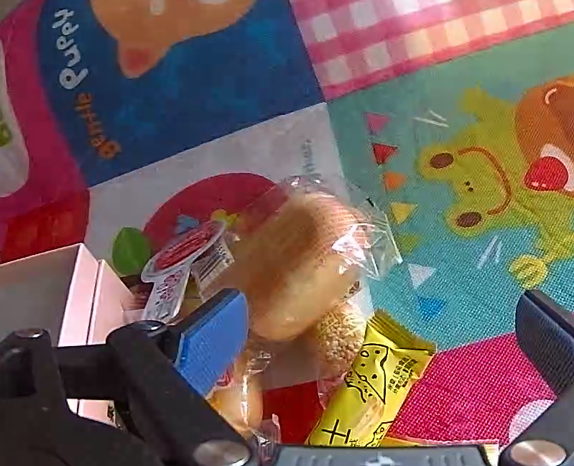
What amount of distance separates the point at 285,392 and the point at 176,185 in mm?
182

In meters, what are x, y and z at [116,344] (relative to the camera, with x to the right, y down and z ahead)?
(-0.031, 0.021, 0.093)

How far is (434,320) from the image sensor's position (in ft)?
0.830

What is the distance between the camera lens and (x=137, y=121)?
375mm

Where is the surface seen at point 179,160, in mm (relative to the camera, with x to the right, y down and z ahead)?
(-78, -51, 382)

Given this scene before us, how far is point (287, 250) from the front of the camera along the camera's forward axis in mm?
227

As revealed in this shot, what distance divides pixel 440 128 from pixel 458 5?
0.287ft

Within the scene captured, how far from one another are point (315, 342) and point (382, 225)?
3.62 inches

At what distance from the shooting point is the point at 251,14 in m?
0.333

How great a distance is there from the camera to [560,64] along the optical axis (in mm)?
299

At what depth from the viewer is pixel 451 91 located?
0.323 meters

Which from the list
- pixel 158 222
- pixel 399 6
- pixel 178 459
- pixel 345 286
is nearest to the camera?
pixel 178 459

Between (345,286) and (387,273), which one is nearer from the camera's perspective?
(345,286)

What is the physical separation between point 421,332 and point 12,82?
354 mm

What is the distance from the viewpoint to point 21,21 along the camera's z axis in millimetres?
389

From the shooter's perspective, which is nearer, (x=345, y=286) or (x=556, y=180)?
(x=345, y=286)

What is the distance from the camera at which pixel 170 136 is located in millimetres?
377

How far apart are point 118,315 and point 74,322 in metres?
0.041

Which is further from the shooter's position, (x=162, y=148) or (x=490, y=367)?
(x=162, y=148)

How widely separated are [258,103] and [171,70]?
0.067 meters

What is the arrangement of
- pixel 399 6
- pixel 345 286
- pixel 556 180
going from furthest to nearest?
pixel 399 6, pixel 556 180, pixel 345 286

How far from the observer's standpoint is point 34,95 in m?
0.377

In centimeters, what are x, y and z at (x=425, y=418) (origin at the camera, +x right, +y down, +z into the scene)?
(5.8, 8.3, 22.2)
